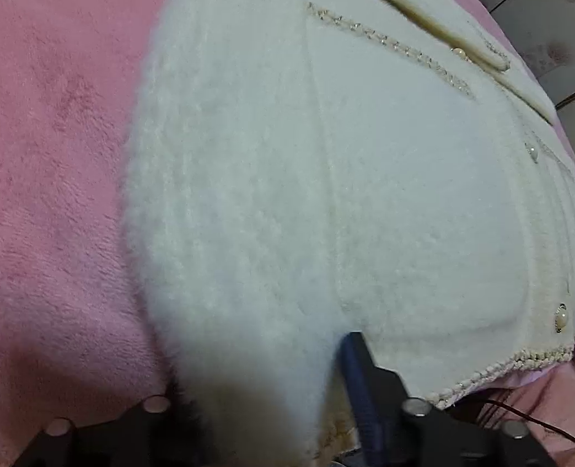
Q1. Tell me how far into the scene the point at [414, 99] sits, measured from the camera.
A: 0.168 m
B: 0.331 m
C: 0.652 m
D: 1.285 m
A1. A

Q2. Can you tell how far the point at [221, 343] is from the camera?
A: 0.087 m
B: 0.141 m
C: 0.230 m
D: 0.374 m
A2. A

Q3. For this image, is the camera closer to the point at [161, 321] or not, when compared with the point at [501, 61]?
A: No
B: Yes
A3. B

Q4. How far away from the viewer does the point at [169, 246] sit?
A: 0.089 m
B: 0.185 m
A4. A

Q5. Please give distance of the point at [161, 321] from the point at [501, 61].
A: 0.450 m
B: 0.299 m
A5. A

